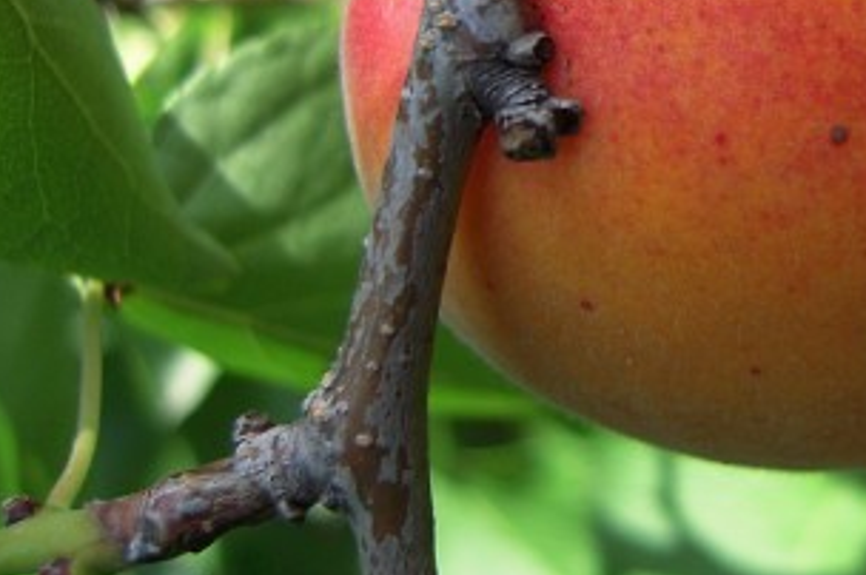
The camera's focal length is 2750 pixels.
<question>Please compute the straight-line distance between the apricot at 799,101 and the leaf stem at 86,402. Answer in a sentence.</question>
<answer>The actual distance between the apricot at 799,101 and the leaf stem at 86,402 is close to 0.060 m.</answer>
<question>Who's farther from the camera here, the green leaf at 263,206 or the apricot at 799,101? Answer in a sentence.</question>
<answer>Comparing the green leaf at 263,206 with the apricot at 799,101, the object at greater depth is the green leaf.</answer>
